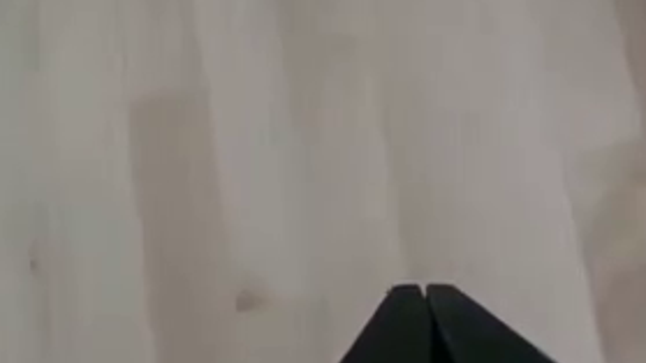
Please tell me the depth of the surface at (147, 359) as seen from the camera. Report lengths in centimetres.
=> It's roughly 41.3 centimetres from the lens.
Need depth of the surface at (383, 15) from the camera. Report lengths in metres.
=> Around 0.431 metres.
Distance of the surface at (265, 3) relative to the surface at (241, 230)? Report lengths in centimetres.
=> 13.3 centimetres or so.
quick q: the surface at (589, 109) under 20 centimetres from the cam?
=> No
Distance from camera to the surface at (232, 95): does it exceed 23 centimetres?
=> Yes
